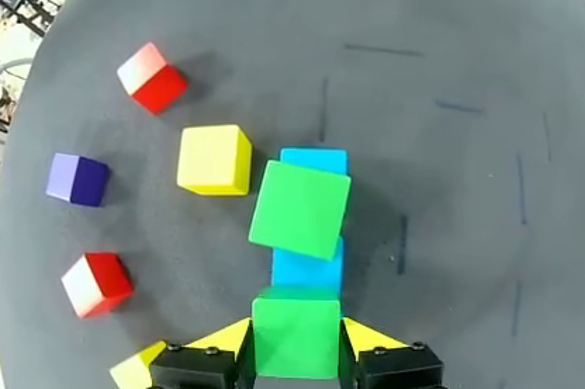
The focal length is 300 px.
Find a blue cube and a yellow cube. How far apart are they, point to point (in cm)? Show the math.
Blue cube: at (296, 270), depth ≈ 12.6 cm
Yellow cube: at (215, 153), depth ≈ 13.4 cm
Offset across the image ≈ 6.5 cm
Depth offset = 13.4 - 12.6 = 0.8 cm
Straight-line distance = sqrt(offset across the image^2 + depth offset^2) = sqrt(6.5^2 + 0.8^2) = 6.5 cm
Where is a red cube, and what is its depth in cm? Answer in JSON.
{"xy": [149, 77], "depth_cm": 14.2}
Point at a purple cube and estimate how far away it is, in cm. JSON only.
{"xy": [78, 179], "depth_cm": 14.2}
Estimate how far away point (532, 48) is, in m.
0.161
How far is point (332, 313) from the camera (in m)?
0.097
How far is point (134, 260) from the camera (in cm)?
16.2
